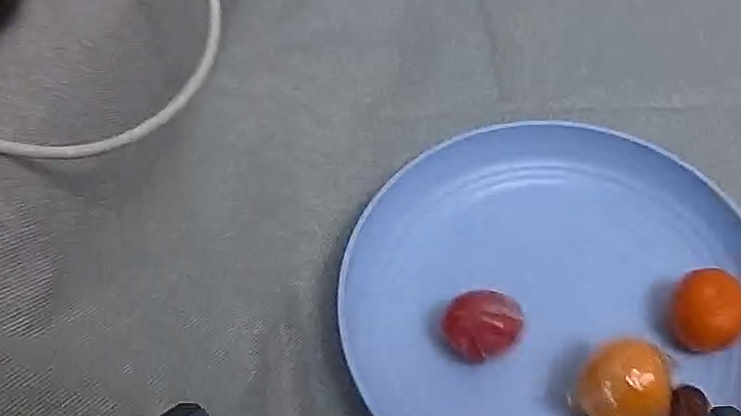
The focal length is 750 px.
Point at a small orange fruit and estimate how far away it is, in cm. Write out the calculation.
Pixel: (708, 316)
Edge pixels: (710, 268), (710, 350)
Size in pixels = 350 − 268 = 82 px
True size ≈ 3.7 cm
Depth = focal length × true size ÷ size in pixels = 750 × 3.7 ÷ 82 = 33.8 cm
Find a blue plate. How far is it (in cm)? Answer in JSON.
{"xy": [580, 221], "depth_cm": 35.9}
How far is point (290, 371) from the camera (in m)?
0.292
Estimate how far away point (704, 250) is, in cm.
35.0
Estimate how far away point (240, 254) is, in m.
0.309
